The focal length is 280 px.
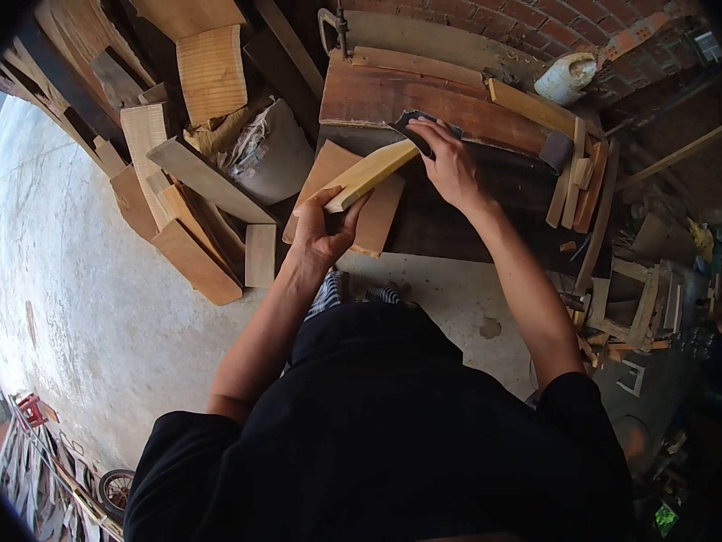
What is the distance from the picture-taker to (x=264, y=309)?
0.314m

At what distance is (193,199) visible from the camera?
3.006ft

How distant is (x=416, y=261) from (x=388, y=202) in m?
0.799

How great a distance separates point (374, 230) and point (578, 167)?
57.0 cm

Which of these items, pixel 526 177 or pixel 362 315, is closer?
pixel 362 315

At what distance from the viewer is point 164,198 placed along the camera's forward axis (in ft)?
2.802

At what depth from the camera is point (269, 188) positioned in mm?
964

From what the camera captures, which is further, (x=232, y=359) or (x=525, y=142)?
(x=525, y=142)

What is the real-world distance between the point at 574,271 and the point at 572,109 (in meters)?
0.541

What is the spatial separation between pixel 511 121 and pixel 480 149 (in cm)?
14.1

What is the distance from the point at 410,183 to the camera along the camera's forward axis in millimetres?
561

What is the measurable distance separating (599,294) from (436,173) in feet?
5.671

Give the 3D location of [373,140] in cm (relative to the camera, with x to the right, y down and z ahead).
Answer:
(2.7, -28.2, 55.4)

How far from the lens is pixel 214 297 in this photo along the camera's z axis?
117.5cm

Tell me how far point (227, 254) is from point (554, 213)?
123.7 centimetres

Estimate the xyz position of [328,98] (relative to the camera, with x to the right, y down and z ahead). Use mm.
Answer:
(-75, -388, 534)

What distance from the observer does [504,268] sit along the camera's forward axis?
1.042 ft

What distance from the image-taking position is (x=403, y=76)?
530 millimetres

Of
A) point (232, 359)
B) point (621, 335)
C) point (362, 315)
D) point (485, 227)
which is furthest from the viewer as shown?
point (621, 335)

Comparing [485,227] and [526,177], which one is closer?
[485,227]

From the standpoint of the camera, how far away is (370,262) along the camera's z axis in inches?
51.53

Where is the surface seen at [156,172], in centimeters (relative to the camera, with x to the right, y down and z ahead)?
(-77.2, -37.0, 78.7)

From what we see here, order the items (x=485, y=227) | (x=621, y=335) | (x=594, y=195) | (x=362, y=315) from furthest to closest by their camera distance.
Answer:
(x=621, y=335) > (x=594, y=195) > (x=362, y=315) > (x=485, y=227)
